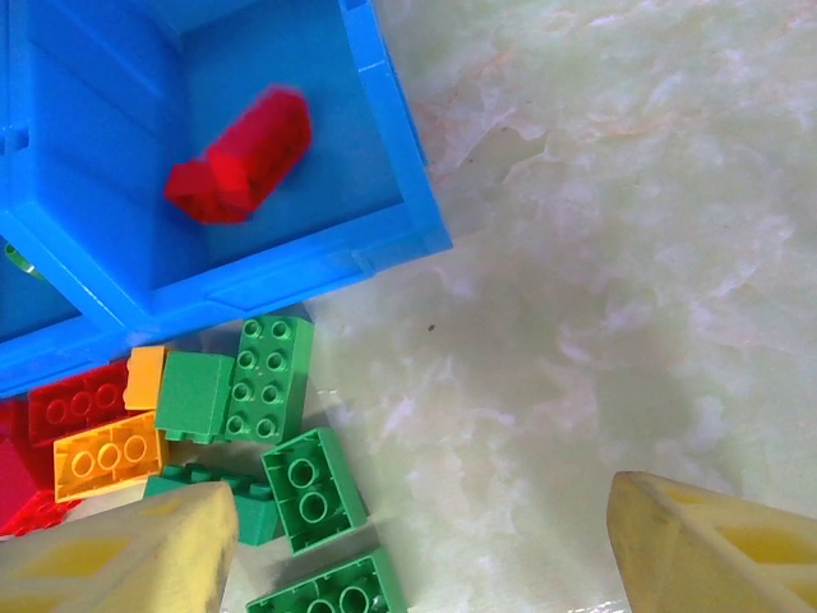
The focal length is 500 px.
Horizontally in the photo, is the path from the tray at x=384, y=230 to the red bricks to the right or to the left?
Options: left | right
left
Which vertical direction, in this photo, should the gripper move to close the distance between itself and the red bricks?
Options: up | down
up
